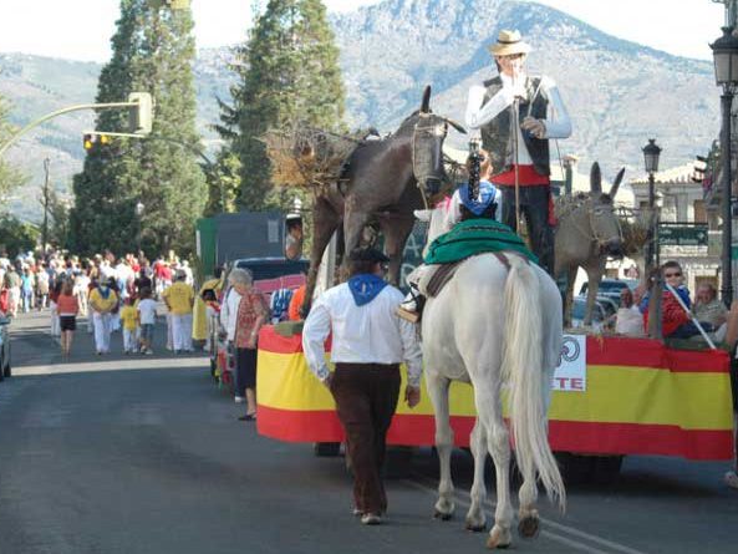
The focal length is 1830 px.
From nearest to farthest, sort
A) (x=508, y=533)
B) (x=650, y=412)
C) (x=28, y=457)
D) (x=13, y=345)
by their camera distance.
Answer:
(x=508, y=533)
(x=650, y=412)
(x=28, y=457)
(x=13, y=345)

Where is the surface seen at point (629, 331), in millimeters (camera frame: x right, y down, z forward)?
(2215, 466, 15536)

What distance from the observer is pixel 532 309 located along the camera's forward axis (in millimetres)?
11776

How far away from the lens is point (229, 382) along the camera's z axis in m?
28.4

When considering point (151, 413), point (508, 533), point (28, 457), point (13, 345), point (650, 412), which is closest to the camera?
point (508, 533)

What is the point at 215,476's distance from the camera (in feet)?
51.4

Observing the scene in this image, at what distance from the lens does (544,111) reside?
1484cm

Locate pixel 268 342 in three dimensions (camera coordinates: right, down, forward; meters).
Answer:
(-0.86, 0.57, 15.67)

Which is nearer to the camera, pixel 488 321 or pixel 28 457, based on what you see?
pixel 488 321

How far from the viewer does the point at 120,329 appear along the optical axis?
53350mm

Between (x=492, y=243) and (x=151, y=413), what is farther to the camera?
(x=151, y=413)

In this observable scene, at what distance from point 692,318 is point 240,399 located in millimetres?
11107

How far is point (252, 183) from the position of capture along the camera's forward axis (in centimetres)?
7903

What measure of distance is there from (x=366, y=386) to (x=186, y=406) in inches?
485

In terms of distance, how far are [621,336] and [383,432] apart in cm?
261

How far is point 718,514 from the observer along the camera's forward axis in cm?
1364

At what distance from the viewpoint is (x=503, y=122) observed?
14.7 metres

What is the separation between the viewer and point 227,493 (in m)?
14.3

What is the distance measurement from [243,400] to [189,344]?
16.0 metres

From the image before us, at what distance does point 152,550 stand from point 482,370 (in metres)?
2.43

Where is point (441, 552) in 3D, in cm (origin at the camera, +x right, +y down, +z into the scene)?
(45, 170, 1127)

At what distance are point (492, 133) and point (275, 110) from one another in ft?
209

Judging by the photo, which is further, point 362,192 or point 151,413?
point 151,413
